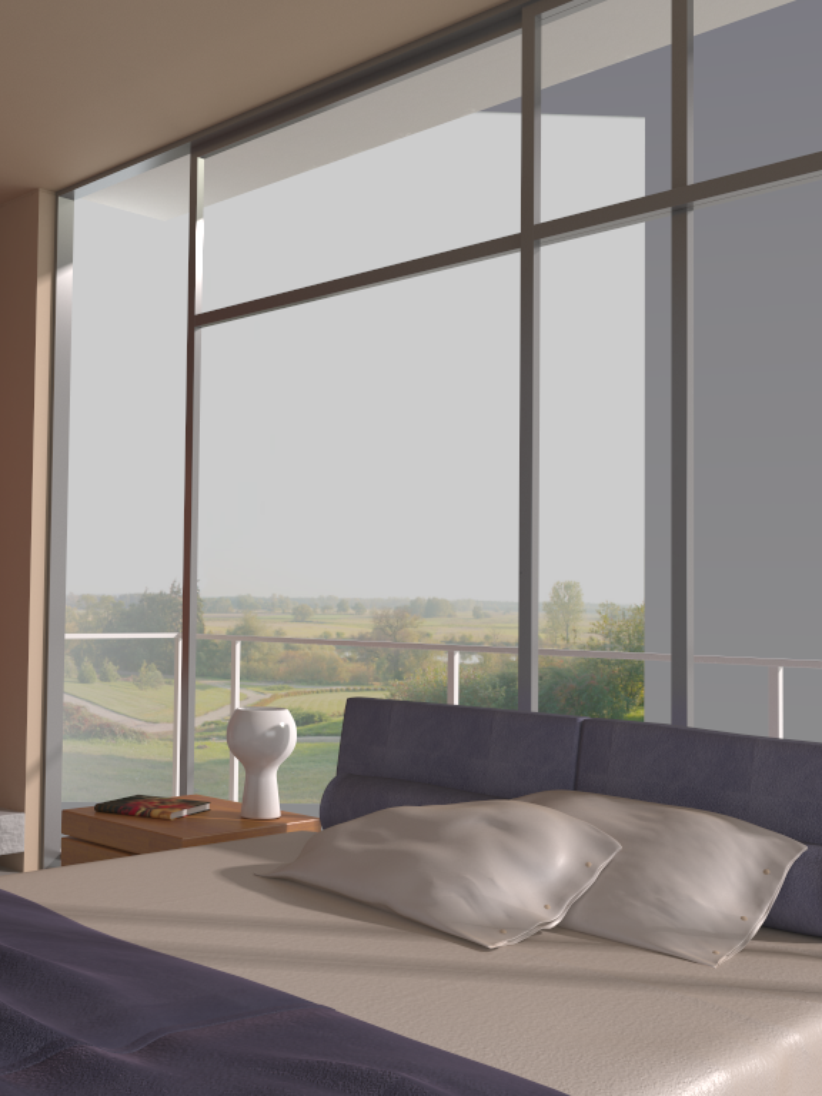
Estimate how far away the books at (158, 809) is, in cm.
408.4
